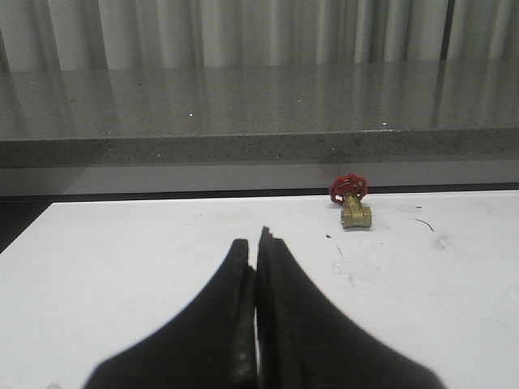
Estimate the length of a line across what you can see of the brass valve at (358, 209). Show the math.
Physical size ≈ 3.2 cm
Opposite edges: (343, 209), (370, 209)
Apparent size = 370 - 343 = 27 px
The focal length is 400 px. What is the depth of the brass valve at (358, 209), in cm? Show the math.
Distance = focal length * physical size / apparent size = 400 * 3.2 / 27 = 47.4 cm
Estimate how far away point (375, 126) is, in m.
0.558
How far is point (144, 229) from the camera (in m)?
0.508
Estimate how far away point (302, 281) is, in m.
0.092
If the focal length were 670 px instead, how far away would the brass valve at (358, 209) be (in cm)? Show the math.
Distance = focal length * physical size / apparent size = 670 * 3.2 / 27 = 79.4 cm
